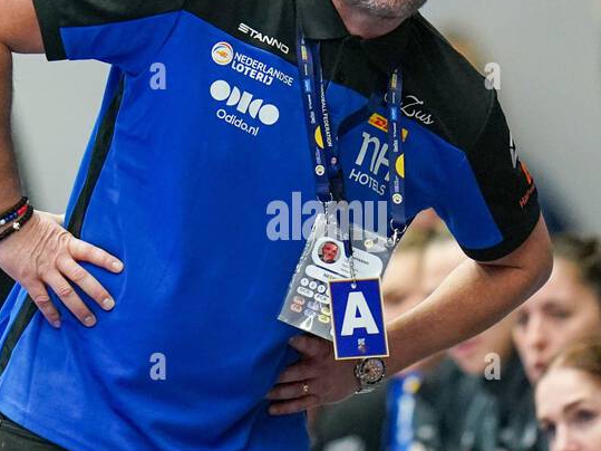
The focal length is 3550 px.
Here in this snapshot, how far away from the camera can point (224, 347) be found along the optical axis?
4409 millimetres

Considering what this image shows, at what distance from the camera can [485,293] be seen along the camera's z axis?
16.2ft

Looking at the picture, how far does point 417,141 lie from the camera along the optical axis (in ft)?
15.2

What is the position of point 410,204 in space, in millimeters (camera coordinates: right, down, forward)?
(149, -28, 4789)

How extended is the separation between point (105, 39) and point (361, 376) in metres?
0.74

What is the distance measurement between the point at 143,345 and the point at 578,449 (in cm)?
311

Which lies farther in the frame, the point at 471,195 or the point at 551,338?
the point at 551,338

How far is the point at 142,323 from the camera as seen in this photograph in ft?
14.3

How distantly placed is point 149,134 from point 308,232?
272mm

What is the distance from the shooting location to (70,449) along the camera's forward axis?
4370mm

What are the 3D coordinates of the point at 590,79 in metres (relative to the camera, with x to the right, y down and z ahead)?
(0.67, -0.34, 8.26)

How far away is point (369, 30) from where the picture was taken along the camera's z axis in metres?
4.57

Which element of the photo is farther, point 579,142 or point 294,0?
point 579,142

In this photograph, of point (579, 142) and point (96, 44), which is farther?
point (579, 142)

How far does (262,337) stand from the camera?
4.46 meters

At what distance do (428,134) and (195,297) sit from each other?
0.45 metres

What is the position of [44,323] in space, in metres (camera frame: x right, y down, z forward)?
(-0.33, 0.12, 4.53)

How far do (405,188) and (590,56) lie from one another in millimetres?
3566

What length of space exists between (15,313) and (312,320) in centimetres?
40

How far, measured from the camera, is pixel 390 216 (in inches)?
187

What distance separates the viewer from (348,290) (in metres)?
4.61
